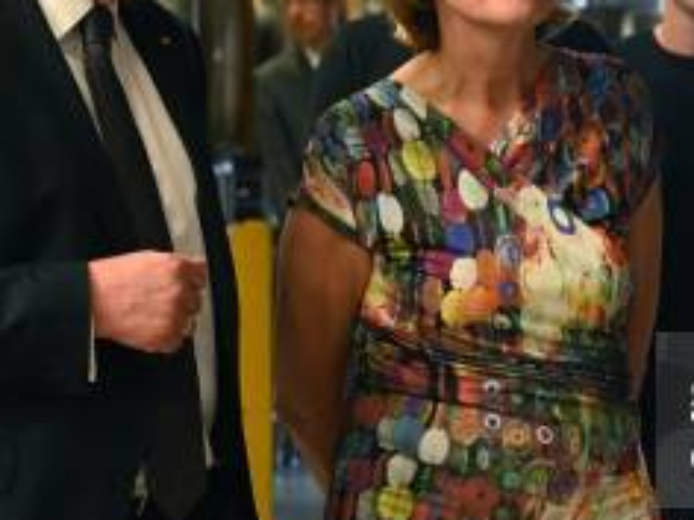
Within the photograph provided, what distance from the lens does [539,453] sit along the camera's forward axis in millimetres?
2893

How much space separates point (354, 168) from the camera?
9.65 ft

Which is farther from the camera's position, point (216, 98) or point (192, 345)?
point (216, 98)

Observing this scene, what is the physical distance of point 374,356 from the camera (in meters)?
2.93

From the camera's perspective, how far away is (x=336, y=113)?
2.99m

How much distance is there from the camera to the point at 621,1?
1746cm

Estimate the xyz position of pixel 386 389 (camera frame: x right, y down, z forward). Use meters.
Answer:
(0.04, 0.14, 2.92)

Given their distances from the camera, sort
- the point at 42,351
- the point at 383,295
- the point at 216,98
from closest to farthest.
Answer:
the point at 42,351 < the point at 383,295 < the point at 216,98

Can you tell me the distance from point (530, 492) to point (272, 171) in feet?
18.2

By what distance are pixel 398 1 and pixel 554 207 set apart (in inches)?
12.8

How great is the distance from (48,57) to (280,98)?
5736 mm

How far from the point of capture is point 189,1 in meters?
5.59

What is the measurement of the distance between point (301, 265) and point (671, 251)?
1.64m

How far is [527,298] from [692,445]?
5.24 feet

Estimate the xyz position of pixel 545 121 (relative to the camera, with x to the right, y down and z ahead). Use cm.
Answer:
(23, -16, 301)

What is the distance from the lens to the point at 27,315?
245 centimetres

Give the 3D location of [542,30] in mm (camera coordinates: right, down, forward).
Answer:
(284, -333, 3806)

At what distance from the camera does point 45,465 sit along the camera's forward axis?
98.7 inches

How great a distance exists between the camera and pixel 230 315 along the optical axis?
2809mm

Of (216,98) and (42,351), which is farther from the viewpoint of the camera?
(216,98)

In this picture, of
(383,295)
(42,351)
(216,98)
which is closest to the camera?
(42,351)

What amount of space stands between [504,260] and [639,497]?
0.32 meters
